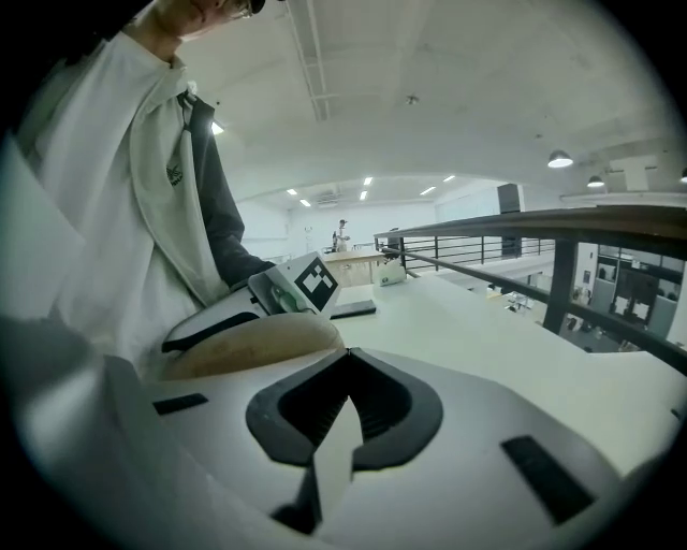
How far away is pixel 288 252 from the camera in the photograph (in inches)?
238.38

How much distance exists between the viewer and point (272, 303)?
156 mm

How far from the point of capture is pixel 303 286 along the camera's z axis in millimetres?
178

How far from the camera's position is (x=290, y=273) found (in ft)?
0.565

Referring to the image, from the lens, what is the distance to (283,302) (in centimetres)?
16.3

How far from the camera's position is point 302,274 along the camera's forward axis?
0.183 m

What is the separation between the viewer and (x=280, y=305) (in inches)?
6.30

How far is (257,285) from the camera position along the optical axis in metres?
0.153

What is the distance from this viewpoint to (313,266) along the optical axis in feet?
0.662
